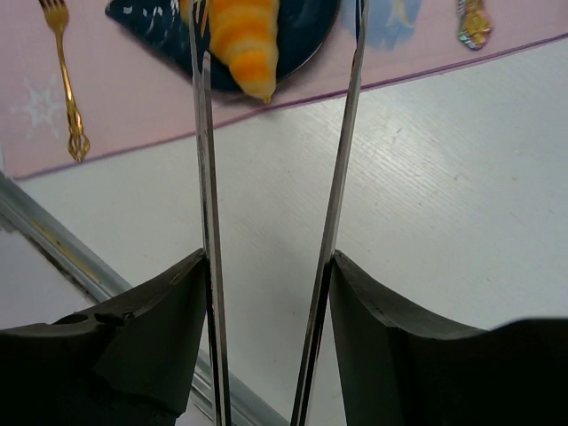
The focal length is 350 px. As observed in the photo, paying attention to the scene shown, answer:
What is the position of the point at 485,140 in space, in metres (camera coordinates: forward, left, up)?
(0.300, -0.176, 0.068)

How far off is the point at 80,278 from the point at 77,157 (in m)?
0.13

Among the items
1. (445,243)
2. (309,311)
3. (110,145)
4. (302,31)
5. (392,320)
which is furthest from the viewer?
(110,145)

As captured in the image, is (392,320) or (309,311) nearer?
(392,320)

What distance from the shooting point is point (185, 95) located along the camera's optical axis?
13.37 inches

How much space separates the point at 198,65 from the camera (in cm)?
32.8

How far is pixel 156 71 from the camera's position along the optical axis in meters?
0.34

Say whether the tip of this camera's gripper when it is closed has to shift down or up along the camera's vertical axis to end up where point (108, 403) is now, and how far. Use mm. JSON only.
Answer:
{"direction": "down", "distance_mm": 19}

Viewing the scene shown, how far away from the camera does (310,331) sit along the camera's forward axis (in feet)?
1.09

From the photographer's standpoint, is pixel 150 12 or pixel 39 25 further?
pixel 39 25

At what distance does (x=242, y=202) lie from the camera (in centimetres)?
34.1

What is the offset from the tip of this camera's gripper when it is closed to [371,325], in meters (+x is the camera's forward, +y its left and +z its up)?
(-0.072, -0.026, -0.007)

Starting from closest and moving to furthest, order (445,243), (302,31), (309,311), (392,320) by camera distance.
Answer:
(392,320), (302,31), (445,243), (309,311)

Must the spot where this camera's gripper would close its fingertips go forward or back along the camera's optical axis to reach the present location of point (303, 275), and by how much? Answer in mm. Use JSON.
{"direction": "forward", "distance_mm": 186}

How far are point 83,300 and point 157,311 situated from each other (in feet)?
1.15

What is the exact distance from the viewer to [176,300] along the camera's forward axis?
0.331ft

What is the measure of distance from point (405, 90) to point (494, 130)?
0.09 meters

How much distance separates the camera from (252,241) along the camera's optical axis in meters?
0.34

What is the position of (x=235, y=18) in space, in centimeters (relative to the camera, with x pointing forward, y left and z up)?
(26.6, 3.8, 15.5)

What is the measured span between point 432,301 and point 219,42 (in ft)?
0.95

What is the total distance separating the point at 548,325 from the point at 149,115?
0.37 m

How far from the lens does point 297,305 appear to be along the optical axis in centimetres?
33.9

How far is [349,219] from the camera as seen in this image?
32.5 centimetres

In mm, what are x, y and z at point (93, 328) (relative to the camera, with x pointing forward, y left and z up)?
(65, 36, -21)

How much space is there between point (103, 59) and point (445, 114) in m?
0.34

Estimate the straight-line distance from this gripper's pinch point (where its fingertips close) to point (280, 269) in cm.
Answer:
19.3

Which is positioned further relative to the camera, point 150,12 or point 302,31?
point 150,12
